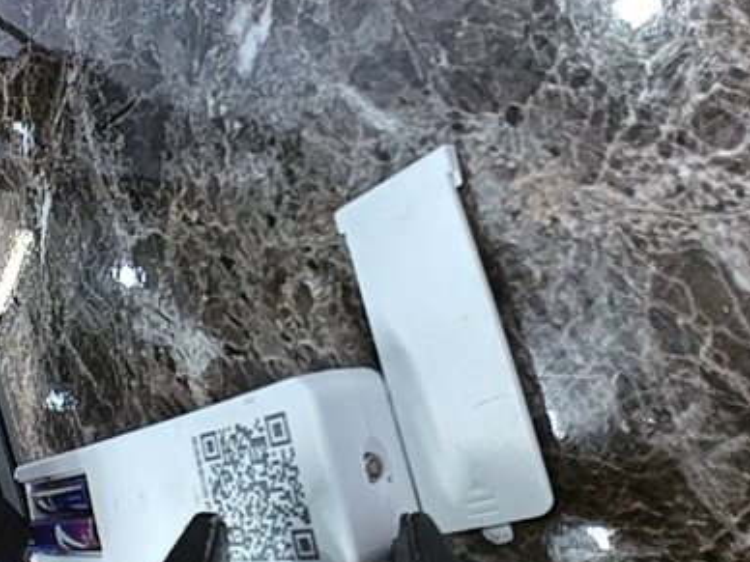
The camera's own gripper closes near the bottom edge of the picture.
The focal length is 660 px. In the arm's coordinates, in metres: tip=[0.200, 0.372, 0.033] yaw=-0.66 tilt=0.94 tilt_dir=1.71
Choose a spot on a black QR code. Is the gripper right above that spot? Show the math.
Black QR code: at (244, 460)
Going straight down, the gripper lands at: (323, 538)
Error right in the picture ~ -0.019 m
Error up in the picture ~ 0.010 m
Picture right, in the arm's axes = (cos(yaw), sin(yaw)) = (cos(-0.66), sin(-0.66)) = (0.790, -0.613)
Picture up, in the arm's axes = (-sin(yaw), cos(yaw)) = (0.613, 0.790)
Move = error right * picture right + error up * picture up = -0.019 * (0.790, -0.613) + 0.010 * (0.613, 0.790) = (-0.009, 0.020) m
Target = tip + move = (0.200, 0.372) + (-0.009, 0.020) = (0.191, 0.392) m
Length of the move = sqrt((-0.009)**2 + 0.020**2) = 0.022 m
Lined up (within 0.02 m)? 0.022 >= 0.02, so no
